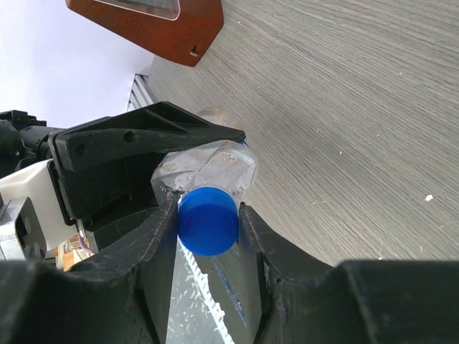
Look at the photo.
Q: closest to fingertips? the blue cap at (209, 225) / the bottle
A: The blue cap
